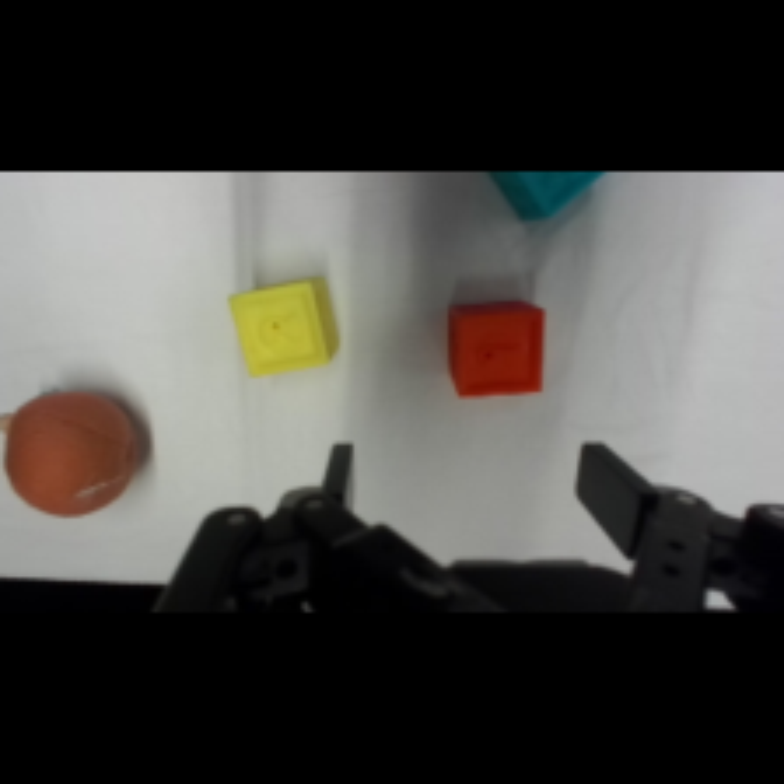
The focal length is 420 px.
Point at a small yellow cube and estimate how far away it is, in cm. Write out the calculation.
Position in the image: (285, 327)
Edges: (276, 284), (295, 369)
Apparent span = √((295 − 276)² + (369 − 284)²) = 87 px
Actual span ≈ 5.7 cm
Distance from the camera = focal length × actual span / apparent span = 420 × 5.7 / 87 = 27.5 cm
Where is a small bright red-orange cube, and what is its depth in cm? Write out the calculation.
Position in the image: (498, 348)
Edges: (449, 350), (540, 350)
Apparent span = 540 − 449 = 91 px
Actual span ≈ 6.0 cm
Distance from the camera = focal length × actual span / apparent span = 420 × 6.0 / 91 = 27.7 cm
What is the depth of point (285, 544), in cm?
10.1
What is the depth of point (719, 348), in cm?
32.5
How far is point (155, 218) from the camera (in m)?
0.31
